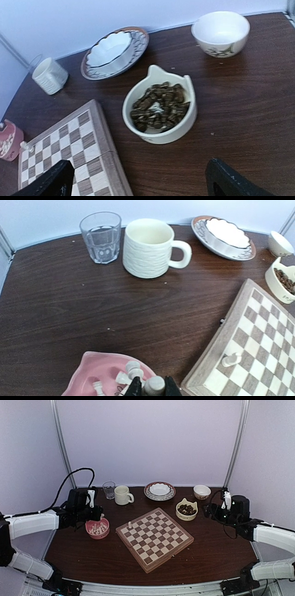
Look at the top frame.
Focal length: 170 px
(1) Tell me the sideways offset of the cat-ear bowl @ (161,111) relative to the end effector.
A: right: 4.0 centimeters
B: left: 4.0 centimeters
Solution: A
(2) Given the gripper's current pointing direction, how far ahead of the fingertips is the cat-ear bowl @ (161,111)?
A: 29.7 centimeters
B: 18.5 centimeters
Solution: B
